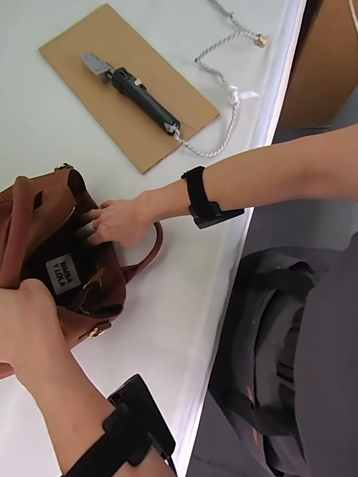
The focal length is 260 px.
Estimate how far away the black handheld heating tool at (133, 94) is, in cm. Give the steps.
Opposite edges: (83, 52), (180, 128)
Actual span across the line of sight: about 23.4 cm
Span in the image = sqrt((180 - 83)^2 + (128 - 52)^2) = 123 px
Depth = focal length * actual span / span in the image = 260 * 23.4 / 123 = 49.5 cm
